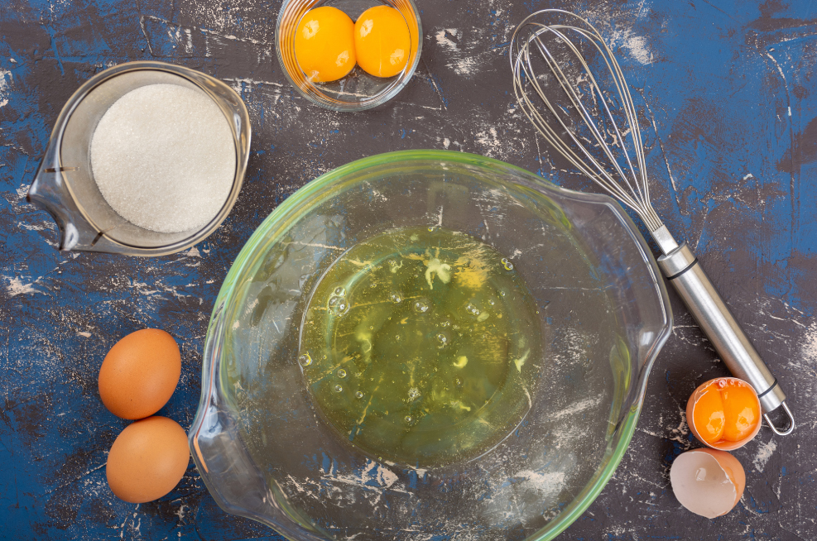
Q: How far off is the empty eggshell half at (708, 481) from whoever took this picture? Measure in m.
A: About 0.283 metres from the camera.
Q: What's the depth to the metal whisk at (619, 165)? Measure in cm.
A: Close to 29.7 centimetres.
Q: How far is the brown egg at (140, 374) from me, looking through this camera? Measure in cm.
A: It's 27.1 centimetres away.
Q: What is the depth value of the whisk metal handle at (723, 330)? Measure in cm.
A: That's 28.2 centimetres.
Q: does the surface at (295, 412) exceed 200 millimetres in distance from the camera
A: yep
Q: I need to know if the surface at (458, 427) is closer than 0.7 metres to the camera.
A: yep
